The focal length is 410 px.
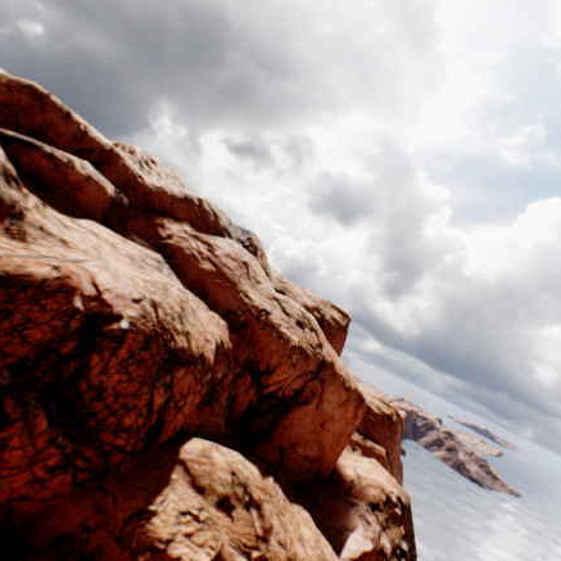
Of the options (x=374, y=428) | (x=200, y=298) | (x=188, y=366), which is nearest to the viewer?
(x=188, y=366)

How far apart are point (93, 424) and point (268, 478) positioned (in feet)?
36.8

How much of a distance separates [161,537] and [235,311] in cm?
1509

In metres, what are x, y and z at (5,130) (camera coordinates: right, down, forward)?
(-15.56, -8.70, 24.42)

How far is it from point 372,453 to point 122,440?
38968 mm

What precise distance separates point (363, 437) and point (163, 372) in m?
39.1

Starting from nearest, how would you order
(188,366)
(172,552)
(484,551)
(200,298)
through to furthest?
(172,552)
(188,366)
(200,298)
(484,551)

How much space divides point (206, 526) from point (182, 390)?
5.79m

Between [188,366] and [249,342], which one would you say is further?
[249,342]

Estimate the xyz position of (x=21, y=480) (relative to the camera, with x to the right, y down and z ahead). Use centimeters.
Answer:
(-893, 686, 1621)

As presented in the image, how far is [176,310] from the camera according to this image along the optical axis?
853 inches

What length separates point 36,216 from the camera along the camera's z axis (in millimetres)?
22401

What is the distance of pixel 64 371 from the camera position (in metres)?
17.0

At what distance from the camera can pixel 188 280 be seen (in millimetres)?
30116

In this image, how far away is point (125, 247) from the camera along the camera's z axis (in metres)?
26.6

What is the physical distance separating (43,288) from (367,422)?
150 ft

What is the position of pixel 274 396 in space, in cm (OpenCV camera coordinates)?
(-30, 820, 3099)

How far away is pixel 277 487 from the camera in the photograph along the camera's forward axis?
2543cm

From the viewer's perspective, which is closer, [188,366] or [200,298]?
[188,366]

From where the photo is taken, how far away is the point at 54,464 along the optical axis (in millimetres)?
16719

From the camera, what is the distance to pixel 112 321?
1800cm

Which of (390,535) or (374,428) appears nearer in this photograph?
(390,535)

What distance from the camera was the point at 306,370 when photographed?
107 ft
